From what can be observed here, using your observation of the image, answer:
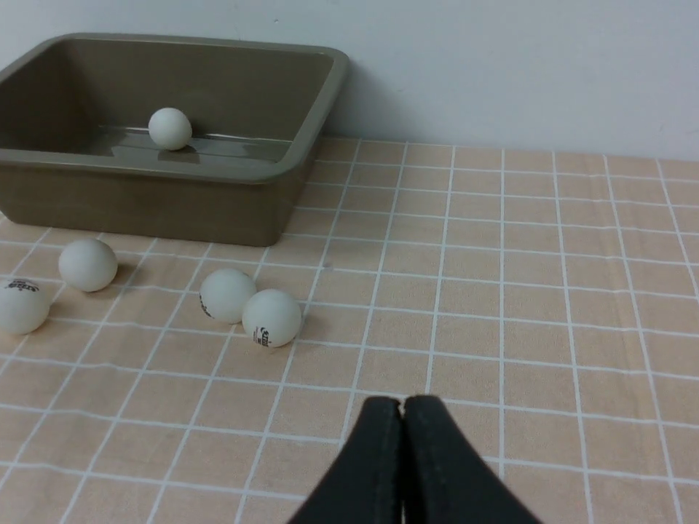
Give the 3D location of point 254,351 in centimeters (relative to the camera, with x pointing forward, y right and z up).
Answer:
(46.4, -6.6, -6.2)

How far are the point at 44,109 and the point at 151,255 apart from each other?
198 millimetres

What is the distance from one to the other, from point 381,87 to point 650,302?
31.9 cm

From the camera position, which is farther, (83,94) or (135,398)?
(83,94)

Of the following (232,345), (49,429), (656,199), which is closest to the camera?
(49,429)

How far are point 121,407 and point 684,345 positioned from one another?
1.241 feet

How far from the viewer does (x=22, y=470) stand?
406 millimetres

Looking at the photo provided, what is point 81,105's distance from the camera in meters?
0.677

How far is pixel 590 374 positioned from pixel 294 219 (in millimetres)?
277

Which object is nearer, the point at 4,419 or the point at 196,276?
the point at 4,419

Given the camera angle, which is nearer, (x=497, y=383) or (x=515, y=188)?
(x=497, y=383)

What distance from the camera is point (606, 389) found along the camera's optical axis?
0.419m

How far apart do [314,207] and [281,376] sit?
0.627ft

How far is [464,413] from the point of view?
413 mm

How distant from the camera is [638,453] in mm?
383

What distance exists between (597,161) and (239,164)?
0.342 metres

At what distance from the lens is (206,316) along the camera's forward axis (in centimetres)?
49.4

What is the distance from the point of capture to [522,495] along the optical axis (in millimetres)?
368

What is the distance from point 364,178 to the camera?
2.032ft

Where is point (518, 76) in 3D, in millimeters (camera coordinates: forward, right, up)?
(600, 154, 170)

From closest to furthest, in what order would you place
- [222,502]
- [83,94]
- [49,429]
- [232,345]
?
[222,502]
[49,429]
[232,345]
[83,94]

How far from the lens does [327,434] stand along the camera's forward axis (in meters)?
0.409

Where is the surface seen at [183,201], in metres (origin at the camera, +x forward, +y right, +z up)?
(0.514, -0.127, 0.046)
